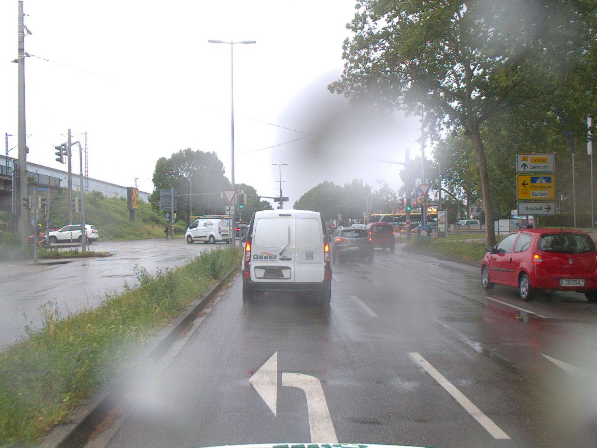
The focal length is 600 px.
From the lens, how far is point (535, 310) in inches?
433

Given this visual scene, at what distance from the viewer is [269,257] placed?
36.2 ft

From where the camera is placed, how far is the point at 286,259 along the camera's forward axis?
1104 centimetres

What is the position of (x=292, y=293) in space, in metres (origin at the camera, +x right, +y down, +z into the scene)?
(-0.11, 1.22, 11.15)

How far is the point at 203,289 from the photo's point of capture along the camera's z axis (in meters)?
11.5

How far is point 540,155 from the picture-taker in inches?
912

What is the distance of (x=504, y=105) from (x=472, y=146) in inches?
211

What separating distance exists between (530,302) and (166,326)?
7.68m

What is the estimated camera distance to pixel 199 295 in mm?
11299

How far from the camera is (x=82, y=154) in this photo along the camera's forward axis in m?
34.0

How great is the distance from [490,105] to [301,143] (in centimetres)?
1471

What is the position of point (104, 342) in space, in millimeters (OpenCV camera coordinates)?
(-1641, 954, 5083)

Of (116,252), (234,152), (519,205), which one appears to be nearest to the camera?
(519,205)

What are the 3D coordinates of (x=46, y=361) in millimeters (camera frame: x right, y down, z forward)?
(-2068, 1080, 4920)

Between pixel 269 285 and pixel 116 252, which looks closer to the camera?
pixel 269 285

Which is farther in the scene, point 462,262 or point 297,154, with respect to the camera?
point 462,262

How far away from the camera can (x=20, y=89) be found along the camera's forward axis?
3160 centimetres

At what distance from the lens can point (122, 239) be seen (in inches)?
2749

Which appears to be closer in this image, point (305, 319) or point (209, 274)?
point (305, 319)

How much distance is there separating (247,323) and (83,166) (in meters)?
27.6

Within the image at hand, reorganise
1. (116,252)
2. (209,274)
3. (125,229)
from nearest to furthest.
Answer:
(209,274) < (116,252) < (125,229)

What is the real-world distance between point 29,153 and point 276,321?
25829 millimetres

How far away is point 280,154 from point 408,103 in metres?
23.6
